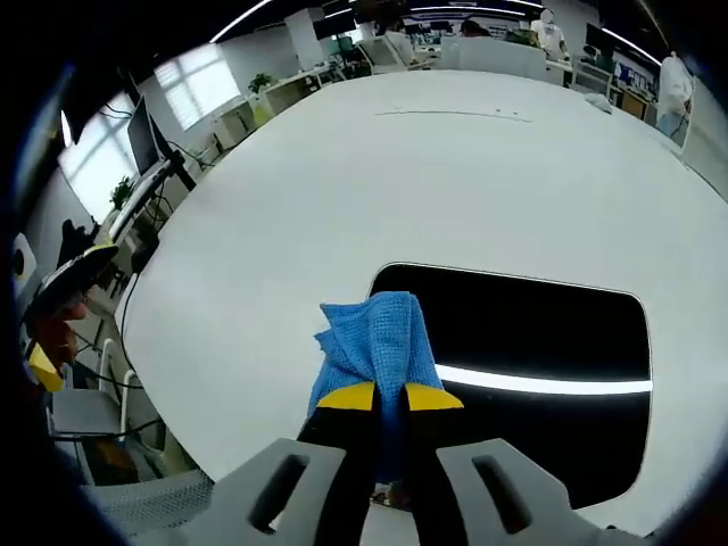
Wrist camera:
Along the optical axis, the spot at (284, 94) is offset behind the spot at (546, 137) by 258cm.
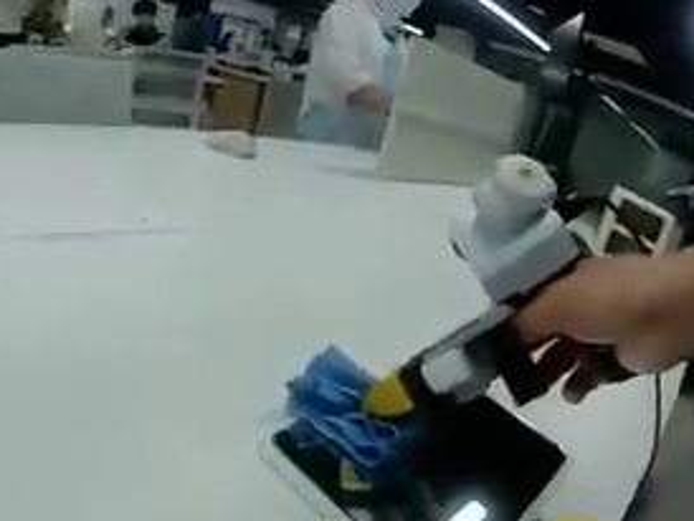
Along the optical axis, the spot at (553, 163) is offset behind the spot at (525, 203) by 211cm.
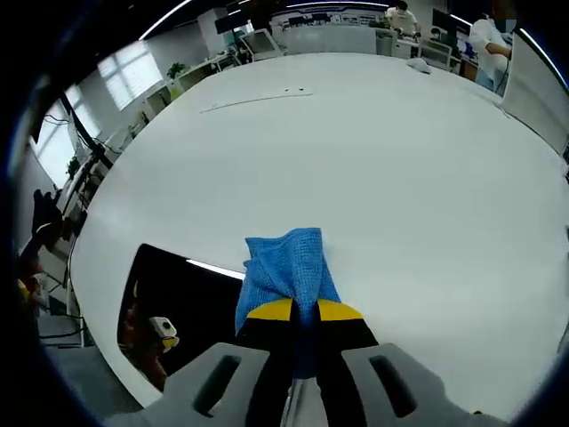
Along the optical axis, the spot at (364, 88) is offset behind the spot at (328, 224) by 15cm.
